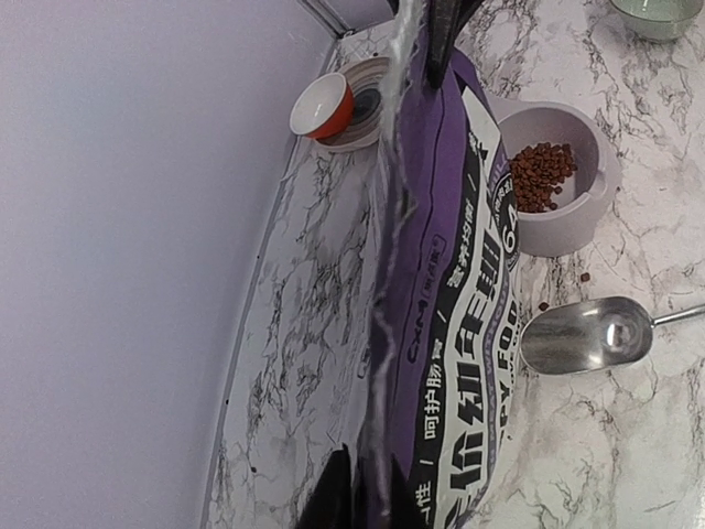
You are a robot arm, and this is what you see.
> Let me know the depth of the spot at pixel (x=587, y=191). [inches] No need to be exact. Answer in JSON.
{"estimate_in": 11}
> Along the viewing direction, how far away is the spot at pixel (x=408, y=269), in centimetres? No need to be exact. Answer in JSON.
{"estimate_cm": 10}
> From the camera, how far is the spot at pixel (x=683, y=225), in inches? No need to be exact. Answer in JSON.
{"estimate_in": 10}
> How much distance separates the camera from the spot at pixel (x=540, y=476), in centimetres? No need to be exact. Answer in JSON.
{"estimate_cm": 27}
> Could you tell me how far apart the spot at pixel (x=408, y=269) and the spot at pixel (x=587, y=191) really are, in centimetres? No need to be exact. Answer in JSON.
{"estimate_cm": 28}
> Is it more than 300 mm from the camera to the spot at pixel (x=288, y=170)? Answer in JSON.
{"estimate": true}
